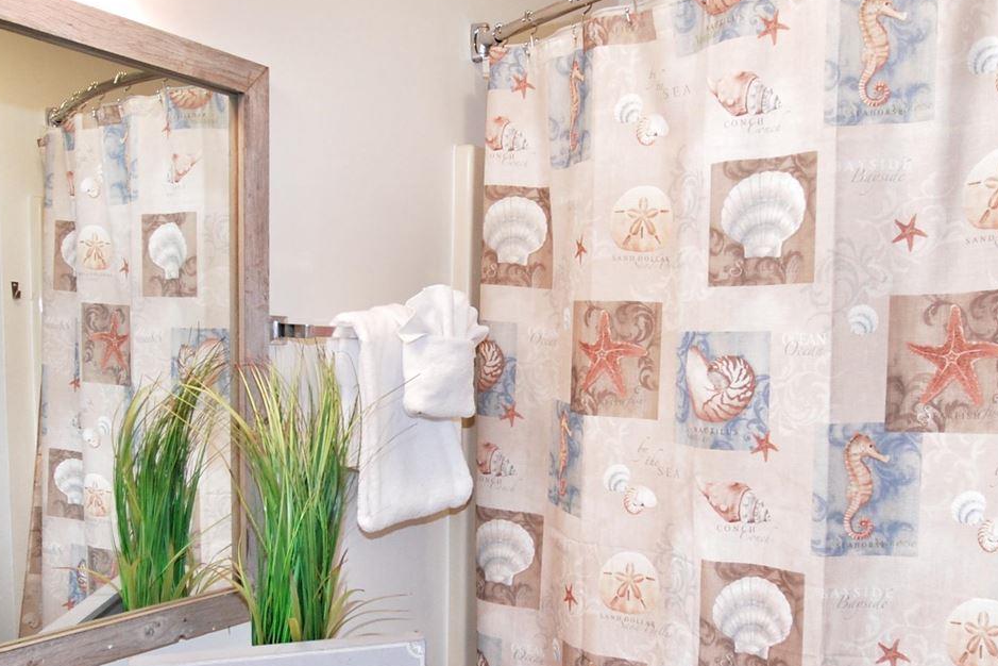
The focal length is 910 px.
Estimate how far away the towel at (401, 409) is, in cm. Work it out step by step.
Edge pixels: (409, 298), (438, 516)
Physical span ≈ 40.1 cm
Span in pixels = sqrt((438 - 409)^2 + (516 - 298)^2) = 220 px
Depth = focal length * physical span / span in pixels = 910 * 40.1 / 220 = 165.9 cm
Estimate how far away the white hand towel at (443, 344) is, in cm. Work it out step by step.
Edge pixels: (448, 285), (427, 418)
Physical span ≈ 24.3 cm
Span in pixels = sqrt((448 - 427)^2 + (418 - 285)^2) = 135 px
Depth = focal length * physical span / span in pixels = 910 * 24.3 / 135 = 163.8 cm
